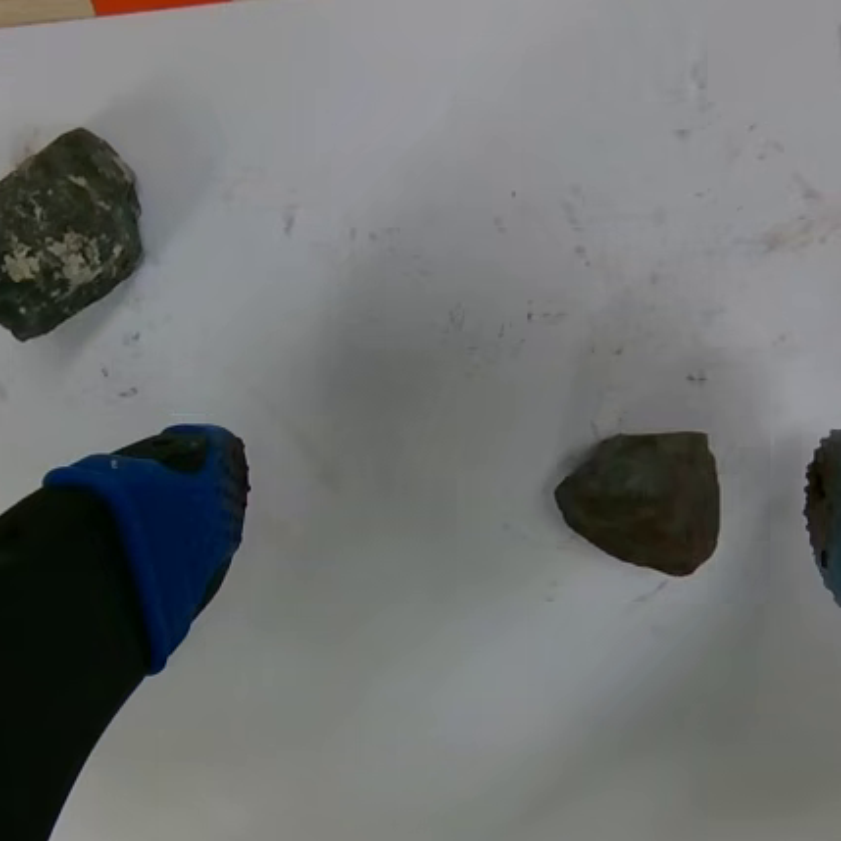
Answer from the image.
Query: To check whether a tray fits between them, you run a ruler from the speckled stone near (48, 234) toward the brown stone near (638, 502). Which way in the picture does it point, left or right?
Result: Right.
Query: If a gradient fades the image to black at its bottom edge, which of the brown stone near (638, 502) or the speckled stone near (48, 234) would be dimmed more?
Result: The brown stone.
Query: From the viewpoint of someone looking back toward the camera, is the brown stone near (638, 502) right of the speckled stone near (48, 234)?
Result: No.
